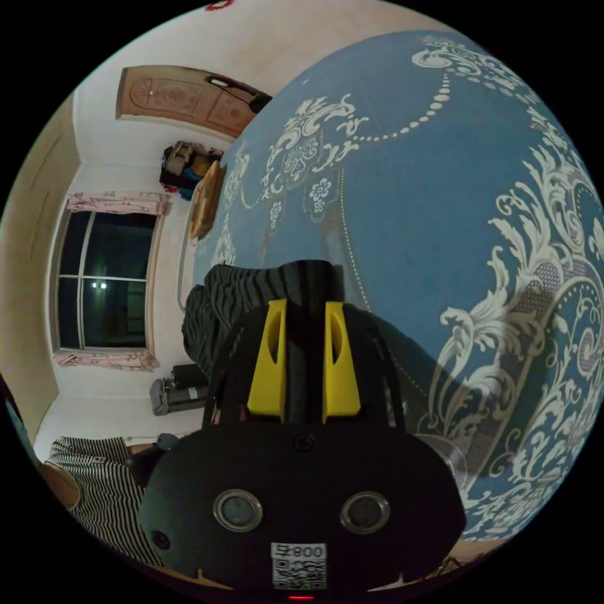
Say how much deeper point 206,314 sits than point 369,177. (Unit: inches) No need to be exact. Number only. 13
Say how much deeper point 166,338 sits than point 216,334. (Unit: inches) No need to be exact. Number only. 83
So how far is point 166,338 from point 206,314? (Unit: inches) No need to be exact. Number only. 121
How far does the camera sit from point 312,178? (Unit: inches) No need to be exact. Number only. 9
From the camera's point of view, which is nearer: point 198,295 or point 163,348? point 198,295
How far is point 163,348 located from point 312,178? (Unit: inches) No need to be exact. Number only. 141
